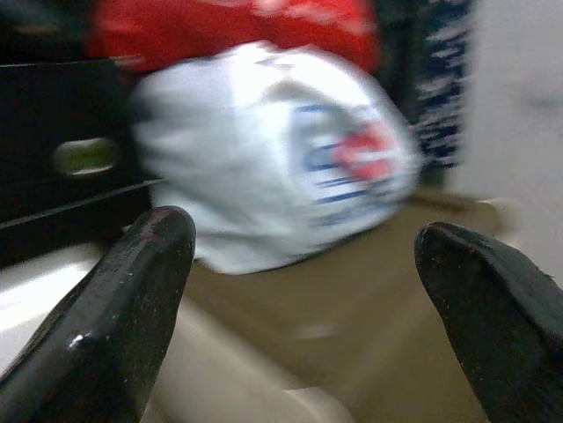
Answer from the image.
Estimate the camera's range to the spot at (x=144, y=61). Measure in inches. 14.4
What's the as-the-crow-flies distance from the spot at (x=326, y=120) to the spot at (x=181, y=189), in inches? 6.3
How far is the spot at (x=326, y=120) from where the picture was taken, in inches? 14.0
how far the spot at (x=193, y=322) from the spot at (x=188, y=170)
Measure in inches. 5.7
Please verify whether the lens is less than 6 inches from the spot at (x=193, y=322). No
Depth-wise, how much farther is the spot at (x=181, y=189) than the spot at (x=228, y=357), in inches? 4.0
